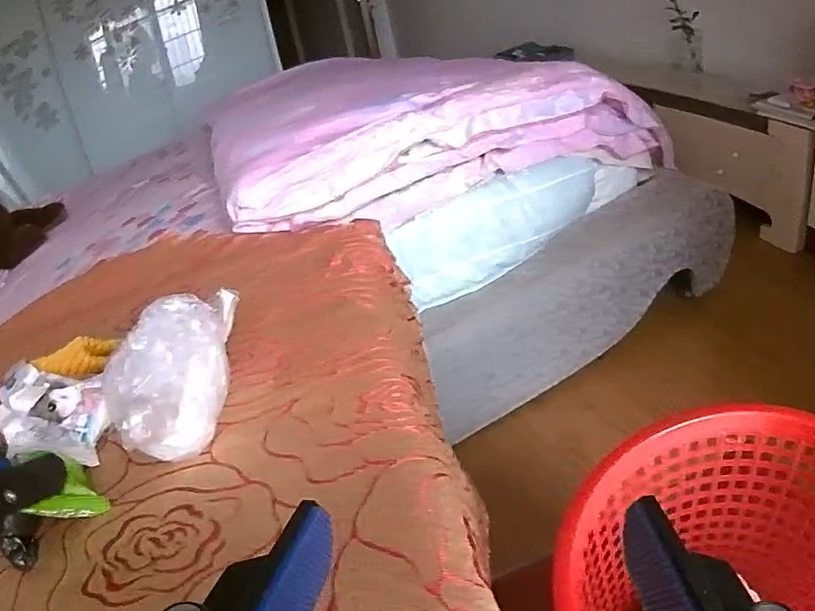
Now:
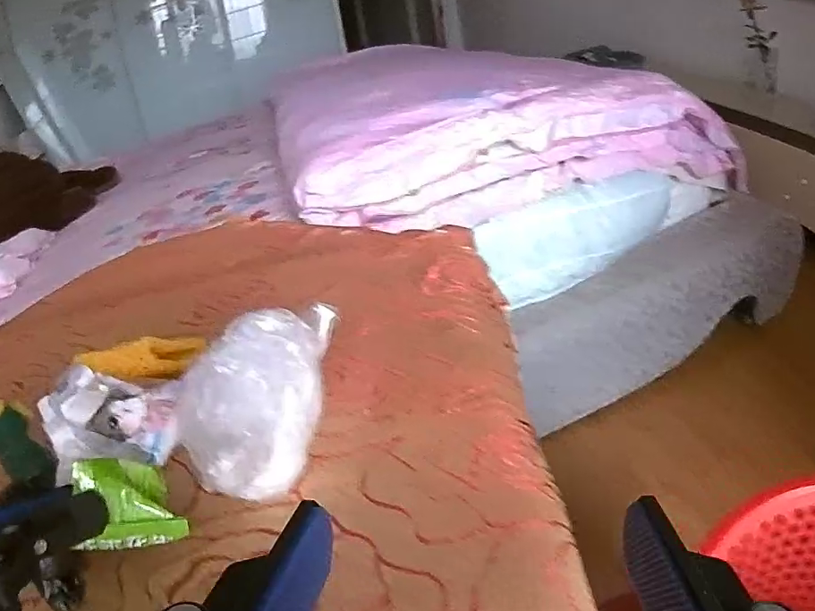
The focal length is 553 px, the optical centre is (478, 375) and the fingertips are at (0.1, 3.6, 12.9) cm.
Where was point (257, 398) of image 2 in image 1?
[165, 368]
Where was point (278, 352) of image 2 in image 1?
[183, 328]
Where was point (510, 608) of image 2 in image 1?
[385, 531]
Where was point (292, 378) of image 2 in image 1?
[196, 351]
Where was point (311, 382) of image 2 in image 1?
[215, 355]
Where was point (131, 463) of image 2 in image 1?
[69, 447]
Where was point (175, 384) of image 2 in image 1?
[104, 372]
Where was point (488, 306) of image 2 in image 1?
[387, 284]
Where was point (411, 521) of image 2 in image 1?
[303, 467]
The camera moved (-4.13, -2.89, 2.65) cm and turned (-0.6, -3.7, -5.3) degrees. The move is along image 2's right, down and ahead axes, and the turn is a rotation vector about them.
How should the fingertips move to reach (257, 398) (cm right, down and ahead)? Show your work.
Match in image 1: (165, 368)
Lens distortion: too large to triangulate
Depth ~ 20.9 cm
Right of the camera ~ -8.8 cm
Down from the camera ~ 0.9 cm
Offset = (right, down, depth) - fingertips = (-8.8, 0.9, 20.9) - (0.1, 3.6, 12.9) = (-8.9, -2.7, 8.0) cm
If I closed now, would that point be between the fingertips? no
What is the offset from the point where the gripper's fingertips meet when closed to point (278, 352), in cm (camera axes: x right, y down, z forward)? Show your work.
Match in image 1: (183, 328)
Lens distortion: too large to triangulate
Depth ~ 22.2 cm
Right of the camera ~ -8.4 cm
Down from the camera ~ -1.0 cm
Offset = (right, down, depth) - fingertips = (-8.4, -1.0, 22.2) - (0.1, 3.6, 12.9) = (-8.5, -4.6, 9.3) cm
If I closed now, would that point be between the fingertips? no
